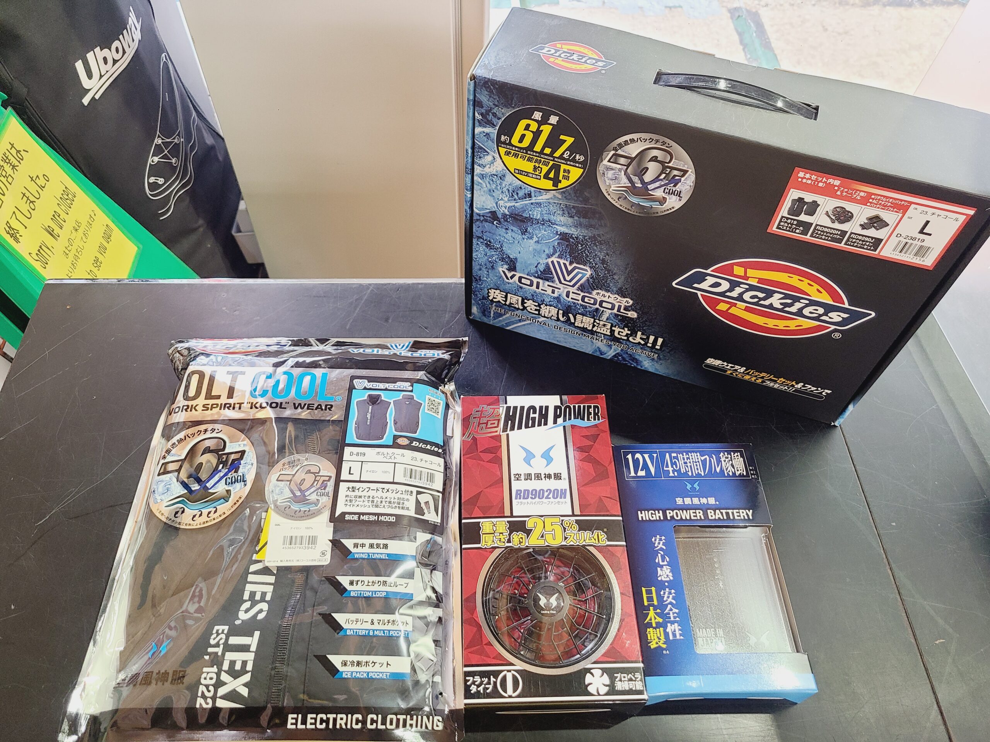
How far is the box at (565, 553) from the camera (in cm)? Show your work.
Edge pixels: (550, 394), (554, 712)
True size ≈ 26.8 cm
Size in pixels = √((554 - 550)² + (712 - 394)²) = 318 px
Focal length ≈ 740 px
Depth = focal length · true size / size in pixels = 740 · 26.8 / 318 = 62.4 cm
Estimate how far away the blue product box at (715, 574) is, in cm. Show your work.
Edge pixels: (697, 443), (732, 699)
True size ≈ 21.6 cm
Size in pixels = √((732 - 697)² + (699 - 443)²) = 258 px
Depth = focal length · true size / size in pixels = 740 · 21.6 / 258 = 62.0 cm
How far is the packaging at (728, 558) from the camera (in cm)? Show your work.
Edge pixels: (698, 443), (732, 699)
True size ≈ 21.5 cm
Size in pixels = √((732 - 698)² + (699 - 443)²) = 258 px
Depth = focal length · true size / size in pixels = 740 · 21.5 / 258 = 61.7 cm
